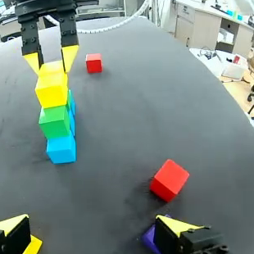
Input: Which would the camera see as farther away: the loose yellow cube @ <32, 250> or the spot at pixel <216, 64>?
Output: The spot at pixel <216, 64>.
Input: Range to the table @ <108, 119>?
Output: 26.0 centimeters.
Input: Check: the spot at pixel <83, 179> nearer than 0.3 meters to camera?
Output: Yes.
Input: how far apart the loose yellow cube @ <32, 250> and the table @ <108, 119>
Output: 20.6 centimeters.
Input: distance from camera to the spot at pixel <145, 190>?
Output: 19.1 centimeters.
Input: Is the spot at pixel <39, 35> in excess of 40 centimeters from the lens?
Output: Yes.
